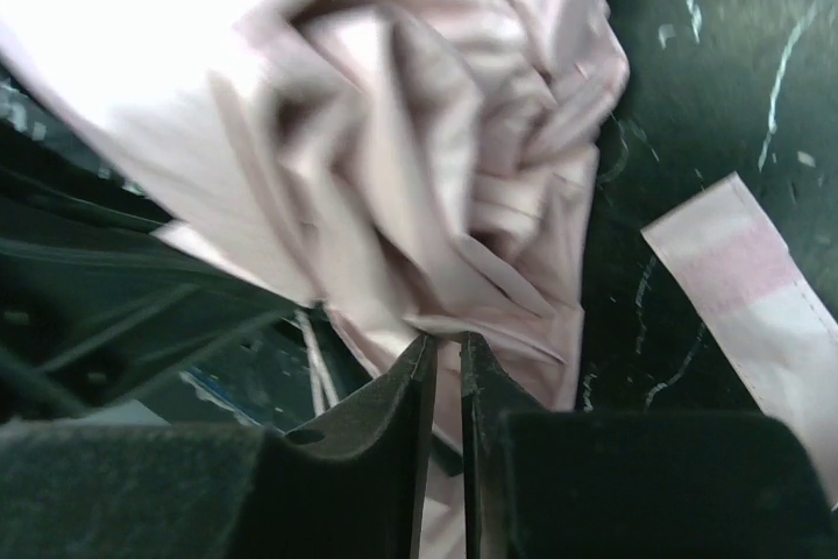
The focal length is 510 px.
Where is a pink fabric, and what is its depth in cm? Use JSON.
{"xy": [719, 247], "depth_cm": 14.5}
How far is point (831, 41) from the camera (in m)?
0.121
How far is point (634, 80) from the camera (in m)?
0.145
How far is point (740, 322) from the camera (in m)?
0.147
